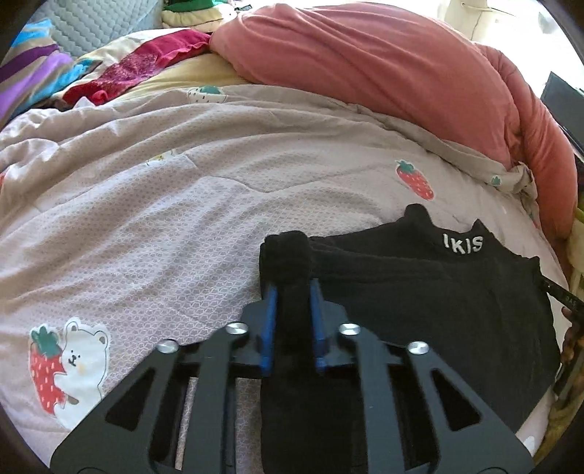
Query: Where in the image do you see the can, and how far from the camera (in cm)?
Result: I can't see the can here.
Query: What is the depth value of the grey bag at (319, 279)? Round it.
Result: I'd need a view that shows the grey bag, and this one doesn't.
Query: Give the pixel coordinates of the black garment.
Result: (438, 310)
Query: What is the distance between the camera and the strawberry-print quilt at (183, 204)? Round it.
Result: ~16 centimetres
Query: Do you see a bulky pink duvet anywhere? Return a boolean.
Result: True
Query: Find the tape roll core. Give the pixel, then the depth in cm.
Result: There isn't a tape roll core in this view.
